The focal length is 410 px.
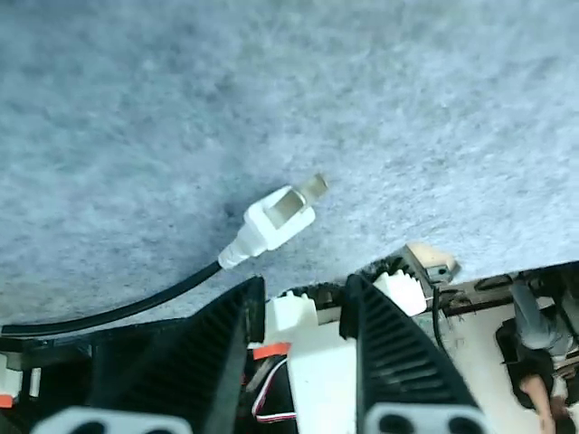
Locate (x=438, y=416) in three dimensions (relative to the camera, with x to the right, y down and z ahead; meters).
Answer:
(0.026, 0.038, 0.077)

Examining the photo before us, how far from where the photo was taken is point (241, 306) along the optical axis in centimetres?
11.1

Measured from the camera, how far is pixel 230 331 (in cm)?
10.1

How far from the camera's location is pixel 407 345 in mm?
94

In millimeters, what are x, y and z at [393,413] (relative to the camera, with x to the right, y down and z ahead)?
(18, 37, 77)

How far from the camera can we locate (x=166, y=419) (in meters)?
0.076

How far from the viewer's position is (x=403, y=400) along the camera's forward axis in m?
0.078

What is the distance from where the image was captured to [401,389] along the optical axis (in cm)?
8.1

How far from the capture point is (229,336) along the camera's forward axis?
3.91 inches

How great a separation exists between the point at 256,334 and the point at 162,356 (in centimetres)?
3.4

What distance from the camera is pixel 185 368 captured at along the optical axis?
0.088 meters

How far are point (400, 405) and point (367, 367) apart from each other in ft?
0.043

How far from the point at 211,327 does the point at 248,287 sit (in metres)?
0.022

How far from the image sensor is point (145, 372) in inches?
3.36

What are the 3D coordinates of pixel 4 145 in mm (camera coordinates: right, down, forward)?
(-71, -17, 98)
